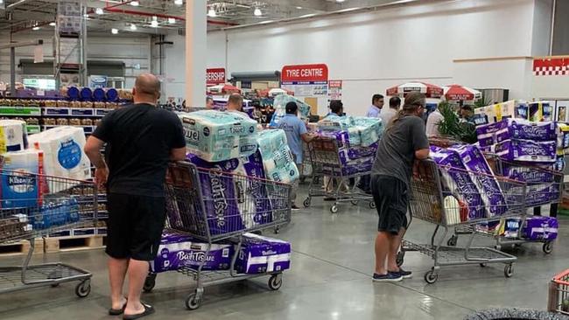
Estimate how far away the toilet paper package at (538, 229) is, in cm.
605.5
